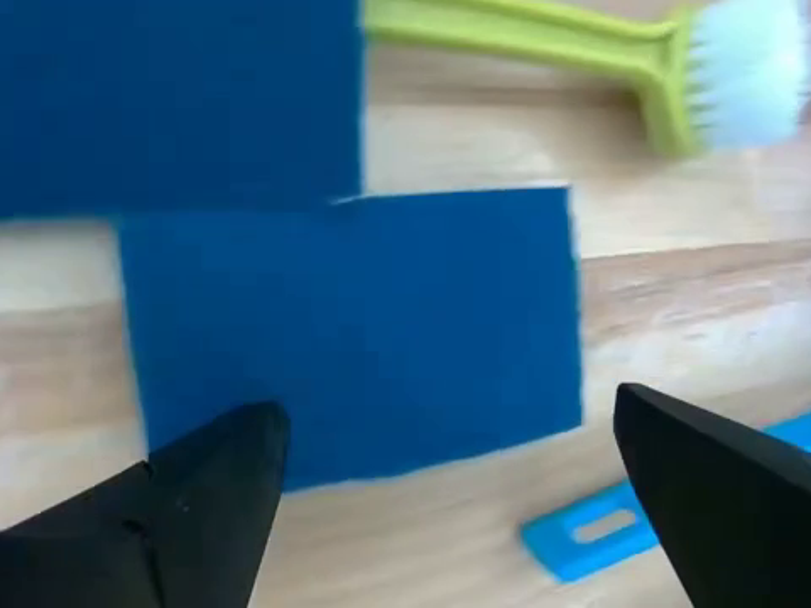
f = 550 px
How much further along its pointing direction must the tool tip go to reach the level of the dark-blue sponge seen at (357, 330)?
2.0 cm.

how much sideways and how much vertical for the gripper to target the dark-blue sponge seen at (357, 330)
Needs 1.9 cm left and 0.8 cm up to point at the dark-blue sponge seen at (357, 330).

